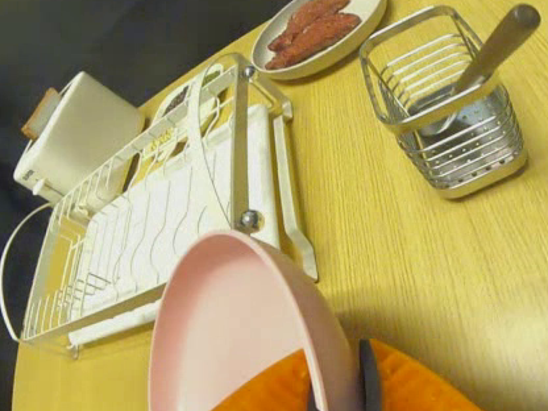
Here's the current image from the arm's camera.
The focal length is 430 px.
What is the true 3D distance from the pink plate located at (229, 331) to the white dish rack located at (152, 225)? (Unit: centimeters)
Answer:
Estimated: 31.7 centimeters.
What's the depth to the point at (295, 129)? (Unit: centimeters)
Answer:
I'd say 44.8 centimeters.
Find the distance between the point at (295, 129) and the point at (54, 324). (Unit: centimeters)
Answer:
The distance is about 44.5 centimeters.
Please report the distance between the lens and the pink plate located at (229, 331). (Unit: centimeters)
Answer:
The pink plate located at (229, 331) sits about 22.4 centimeters away.
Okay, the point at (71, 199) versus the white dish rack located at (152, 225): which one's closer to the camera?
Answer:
Should be the white dish rack located at (152, 225).
